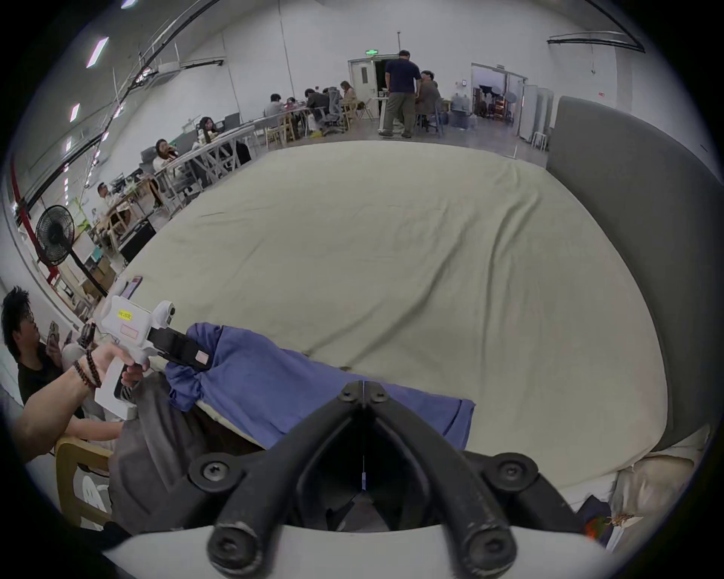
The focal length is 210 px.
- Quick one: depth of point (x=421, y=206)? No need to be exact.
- It's roughly 0.54 m from the lens.
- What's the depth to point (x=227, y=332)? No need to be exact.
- That's 0.31 m.
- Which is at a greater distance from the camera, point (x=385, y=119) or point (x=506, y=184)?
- Point (x=385, y=119) is farther.
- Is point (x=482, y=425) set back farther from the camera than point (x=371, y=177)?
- No
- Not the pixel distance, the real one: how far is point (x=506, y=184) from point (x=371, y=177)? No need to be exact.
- Looks like 0.52 m.
